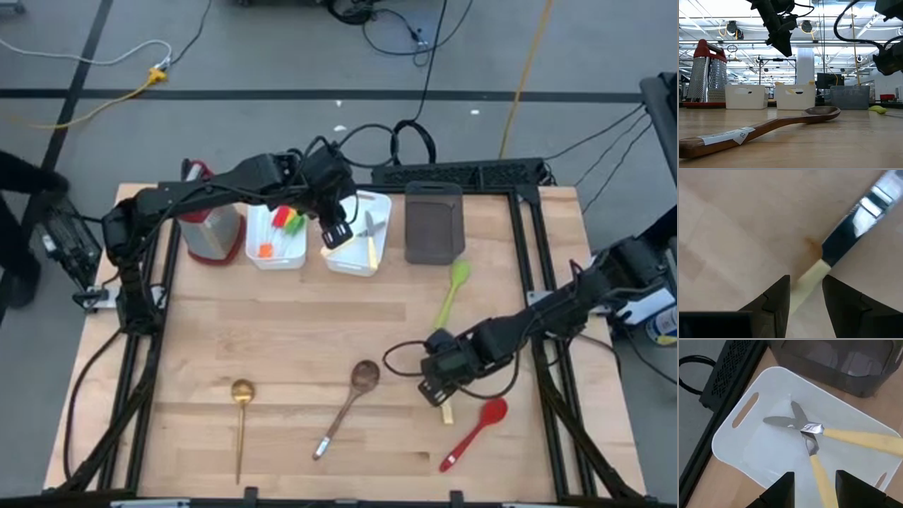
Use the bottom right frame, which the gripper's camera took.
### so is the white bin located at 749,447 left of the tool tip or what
Yes.

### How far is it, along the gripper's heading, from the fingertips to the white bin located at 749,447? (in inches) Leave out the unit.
7.7

